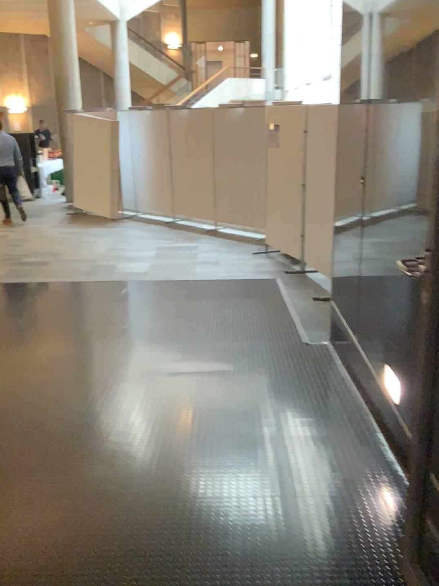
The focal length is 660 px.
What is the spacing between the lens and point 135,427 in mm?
3523

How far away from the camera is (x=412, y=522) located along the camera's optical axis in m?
2.04

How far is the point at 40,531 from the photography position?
2519 millimetres

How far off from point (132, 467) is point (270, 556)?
0.93 metres

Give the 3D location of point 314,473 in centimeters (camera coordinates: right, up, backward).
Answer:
(43, -83, -298)

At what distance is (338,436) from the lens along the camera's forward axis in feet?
11.1

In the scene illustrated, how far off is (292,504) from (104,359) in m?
2.28

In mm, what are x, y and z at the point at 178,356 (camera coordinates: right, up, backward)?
(-293, -457, -4706)

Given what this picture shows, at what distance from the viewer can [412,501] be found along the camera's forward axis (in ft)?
6.64

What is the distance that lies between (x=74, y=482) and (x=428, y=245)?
6.26 ft

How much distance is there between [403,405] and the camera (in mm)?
1998

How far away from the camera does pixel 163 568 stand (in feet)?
7.50

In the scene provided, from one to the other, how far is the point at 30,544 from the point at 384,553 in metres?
1.31

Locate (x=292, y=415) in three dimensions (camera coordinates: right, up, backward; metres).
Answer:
(0.41, -0.68, -3.66)

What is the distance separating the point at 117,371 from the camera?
4438 millimetres

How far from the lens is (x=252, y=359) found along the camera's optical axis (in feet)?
15.1
